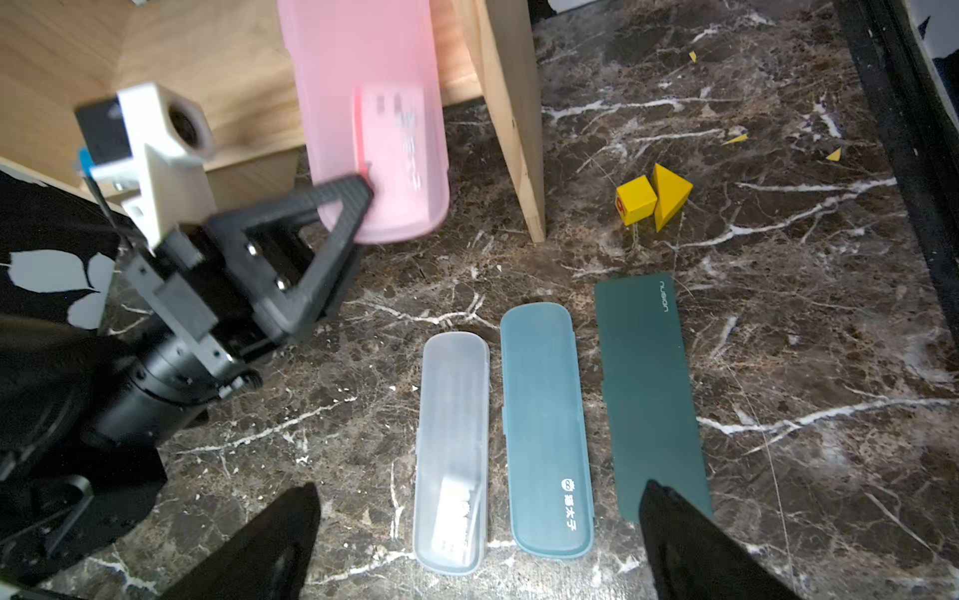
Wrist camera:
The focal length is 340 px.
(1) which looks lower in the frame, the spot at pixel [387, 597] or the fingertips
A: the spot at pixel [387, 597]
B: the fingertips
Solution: A: the spot at pixel [387, 597]
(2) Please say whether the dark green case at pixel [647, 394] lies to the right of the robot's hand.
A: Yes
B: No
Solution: A: Yes
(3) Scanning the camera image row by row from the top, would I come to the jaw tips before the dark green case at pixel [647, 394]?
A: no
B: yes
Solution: A: no
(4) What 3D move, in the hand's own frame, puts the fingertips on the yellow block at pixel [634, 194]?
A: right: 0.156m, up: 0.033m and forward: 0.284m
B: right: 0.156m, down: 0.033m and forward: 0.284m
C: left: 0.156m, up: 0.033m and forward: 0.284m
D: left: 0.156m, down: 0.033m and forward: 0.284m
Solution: A: right: 0.156m, up: 0.033m and forward: 0.284m
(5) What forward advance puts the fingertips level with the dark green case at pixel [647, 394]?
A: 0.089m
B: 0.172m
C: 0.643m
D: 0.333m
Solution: B: 0.172m
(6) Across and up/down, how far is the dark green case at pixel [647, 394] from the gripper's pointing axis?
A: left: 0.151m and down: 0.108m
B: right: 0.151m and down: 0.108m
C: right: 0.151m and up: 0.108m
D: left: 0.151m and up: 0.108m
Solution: B: right: 0.151m and down: 0.108m
